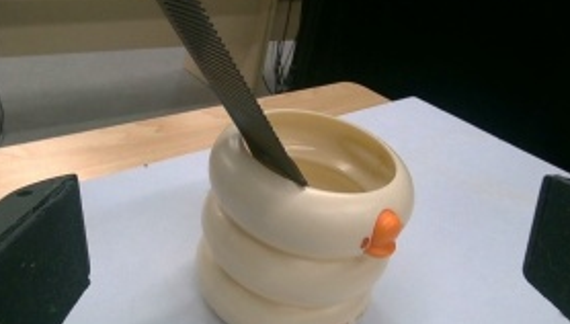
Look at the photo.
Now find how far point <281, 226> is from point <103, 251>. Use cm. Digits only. 13.9
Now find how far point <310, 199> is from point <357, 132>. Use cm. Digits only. 7.6
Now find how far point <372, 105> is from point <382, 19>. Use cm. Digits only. 88.8
